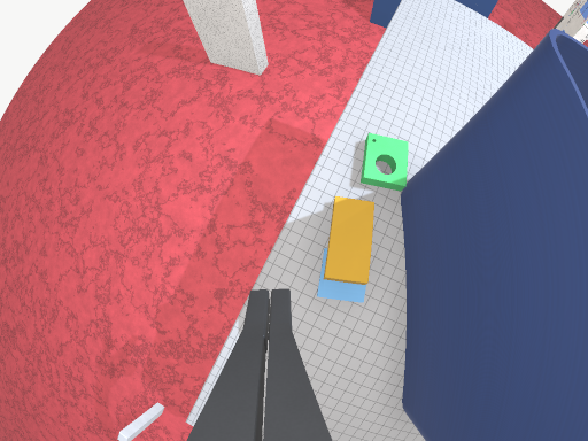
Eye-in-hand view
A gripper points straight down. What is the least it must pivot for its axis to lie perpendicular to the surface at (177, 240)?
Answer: 0 degrees.
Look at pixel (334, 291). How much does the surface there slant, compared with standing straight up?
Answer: 90 degrees.
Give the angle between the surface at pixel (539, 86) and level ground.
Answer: 90 degrees.
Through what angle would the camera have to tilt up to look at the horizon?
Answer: 79 degrees.
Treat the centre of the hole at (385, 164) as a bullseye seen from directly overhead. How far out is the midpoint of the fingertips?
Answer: 18.3 cm.
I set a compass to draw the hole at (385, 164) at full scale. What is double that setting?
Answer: 2.8 cm.
